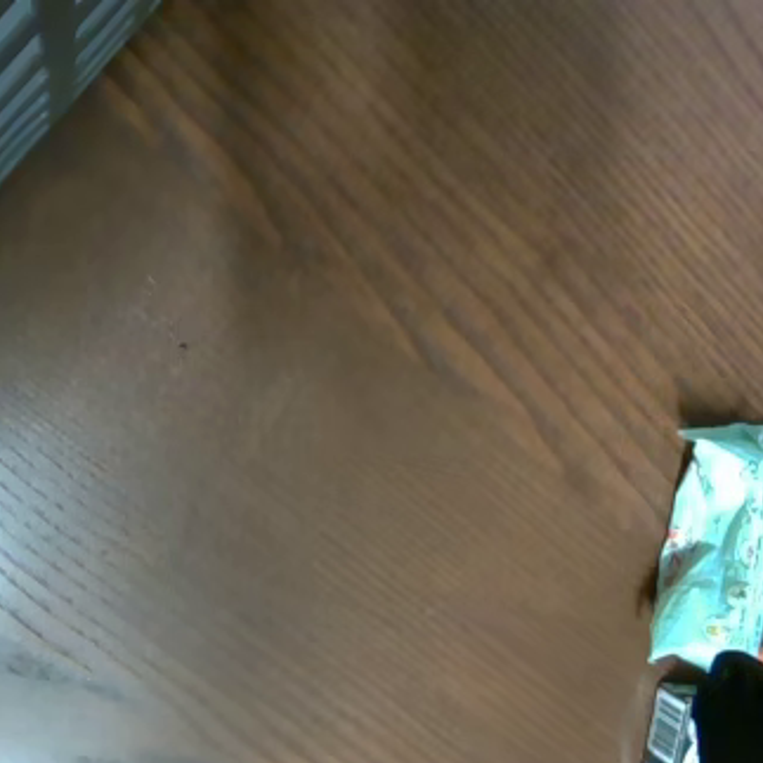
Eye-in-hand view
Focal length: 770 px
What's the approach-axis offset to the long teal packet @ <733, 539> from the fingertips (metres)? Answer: 0.209 metres
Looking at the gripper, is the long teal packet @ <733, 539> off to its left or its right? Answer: right
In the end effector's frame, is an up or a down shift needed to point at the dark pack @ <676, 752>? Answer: down
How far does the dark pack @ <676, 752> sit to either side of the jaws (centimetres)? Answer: 16.9 centimetres right
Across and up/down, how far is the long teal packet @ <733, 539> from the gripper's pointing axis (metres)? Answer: 0.182 metres right / 0.120 metres down
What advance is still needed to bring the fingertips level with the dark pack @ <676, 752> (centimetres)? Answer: 18.5 centimetres
